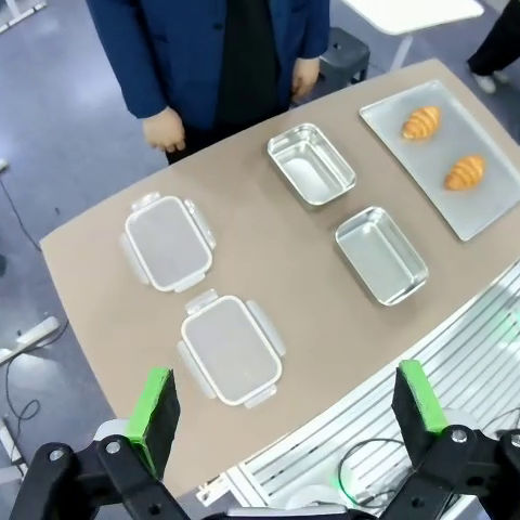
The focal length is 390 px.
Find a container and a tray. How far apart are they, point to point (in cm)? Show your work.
Container: pixel (315, 170), depth ≈ 85.1 cm
Tray: pixel (470, 210), depth ≈ 85.9 cm
Gap across the image ≈ 38.2 cm
Depth gap = 85.9 − 85.1 = 0.8 cm
Total distance = √(gap across the image² + depth gap²) = √(38.2² + 0.8²) = 38.2 cm
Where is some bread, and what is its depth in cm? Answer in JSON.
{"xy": [421, 124], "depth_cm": 87.8}
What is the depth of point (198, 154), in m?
0.833
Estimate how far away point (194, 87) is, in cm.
78.3
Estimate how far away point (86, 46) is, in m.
2.096
